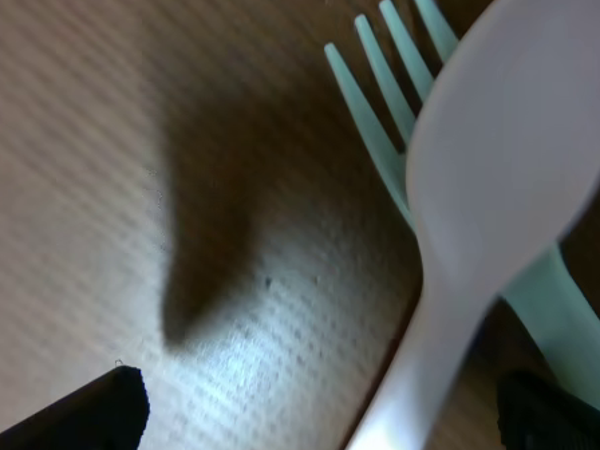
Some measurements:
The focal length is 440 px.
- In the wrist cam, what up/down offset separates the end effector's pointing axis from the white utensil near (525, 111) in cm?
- 5.8 centimetres up
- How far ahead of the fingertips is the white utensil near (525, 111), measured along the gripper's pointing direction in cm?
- approximately 1.0 centimetres
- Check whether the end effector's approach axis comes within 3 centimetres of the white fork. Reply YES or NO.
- NO
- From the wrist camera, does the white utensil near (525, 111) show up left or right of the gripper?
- right
